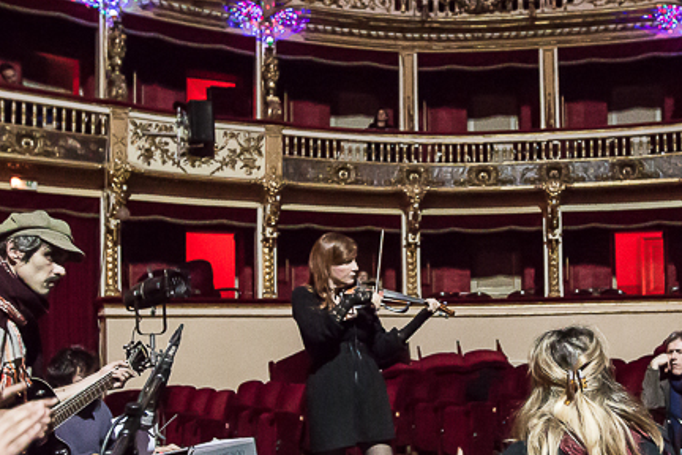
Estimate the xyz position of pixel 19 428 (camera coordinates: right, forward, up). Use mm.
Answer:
(-560, 1292, -359)

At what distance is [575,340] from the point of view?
6.37ft

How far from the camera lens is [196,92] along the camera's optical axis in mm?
14210

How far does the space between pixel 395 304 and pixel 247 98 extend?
11.3 meters

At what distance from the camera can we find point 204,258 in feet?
43.1

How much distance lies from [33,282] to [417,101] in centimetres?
1156

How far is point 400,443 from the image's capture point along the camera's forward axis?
321 inches

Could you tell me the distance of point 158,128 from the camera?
1193cm

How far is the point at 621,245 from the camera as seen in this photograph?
13.3m

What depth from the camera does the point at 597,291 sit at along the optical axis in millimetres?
12057

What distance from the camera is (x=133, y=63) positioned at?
13799mm

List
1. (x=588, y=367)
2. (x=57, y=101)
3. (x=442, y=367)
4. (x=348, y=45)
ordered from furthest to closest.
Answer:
(x=348, y=45) > (x=57, y=101) > (x=442, y=367) > (x=588, y=367)

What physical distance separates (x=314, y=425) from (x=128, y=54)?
11.6 metres

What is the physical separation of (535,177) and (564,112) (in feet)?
7.08

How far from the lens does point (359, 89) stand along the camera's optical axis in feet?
48.8

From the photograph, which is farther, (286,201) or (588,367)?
(286,201)

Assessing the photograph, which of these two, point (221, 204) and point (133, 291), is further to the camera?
point (221, 204)

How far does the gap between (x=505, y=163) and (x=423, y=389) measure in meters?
5.80

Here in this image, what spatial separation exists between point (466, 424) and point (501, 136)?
6.90 m

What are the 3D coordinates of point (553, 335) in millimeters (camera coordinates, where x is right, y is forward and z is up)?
(618, 2013, -316)

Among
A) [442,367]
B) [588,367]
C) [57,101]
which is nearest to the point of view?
[588,367]

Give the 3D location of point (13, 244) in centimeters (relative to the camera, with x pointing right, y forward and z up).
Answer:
(-120, 281, -8)
